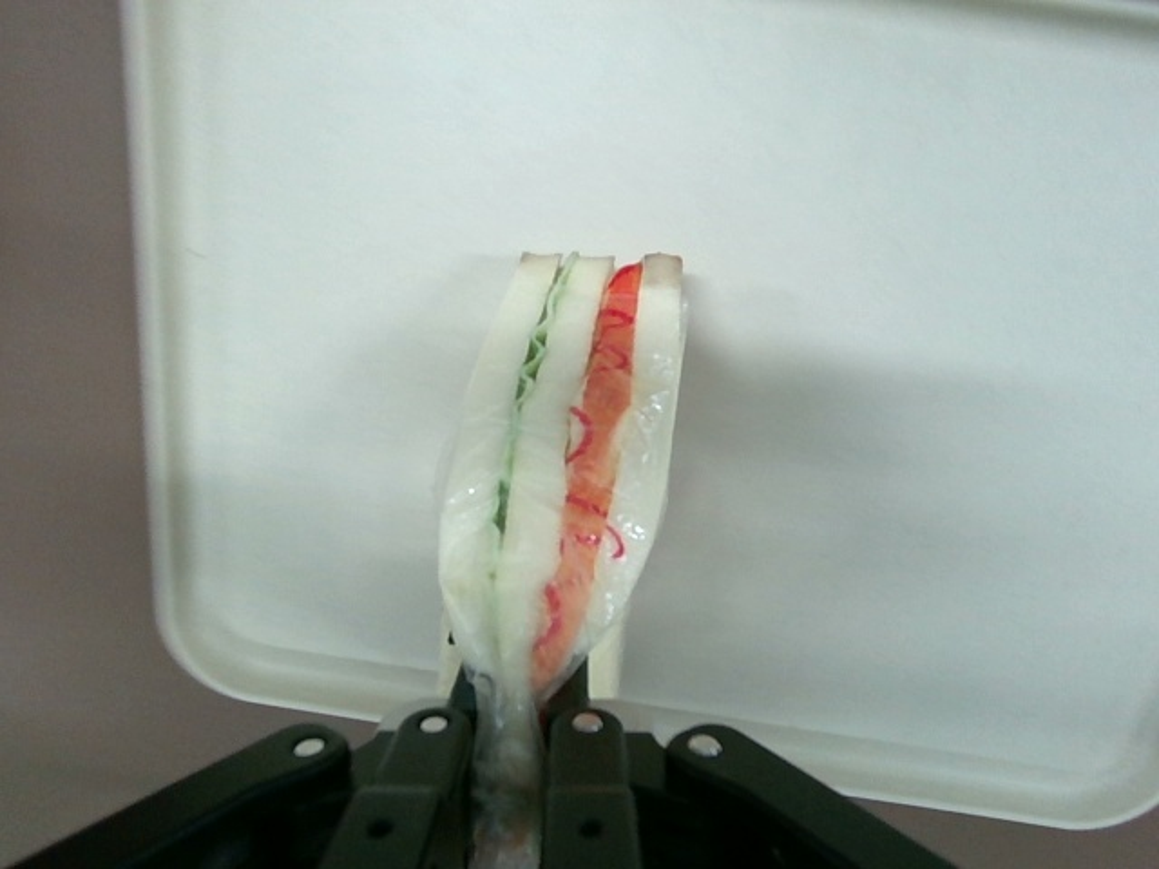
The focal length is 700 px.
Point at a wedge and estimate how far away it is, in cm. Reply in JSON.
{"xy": [558, 478], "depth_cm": 13.9}
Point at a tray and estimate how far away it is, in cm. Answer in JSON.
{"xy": [942, 362], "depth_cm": 22.1}
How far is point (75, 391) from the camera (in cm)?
24.3
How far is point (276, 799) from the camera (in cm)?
9.8
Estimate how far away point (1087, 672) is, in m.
0.254
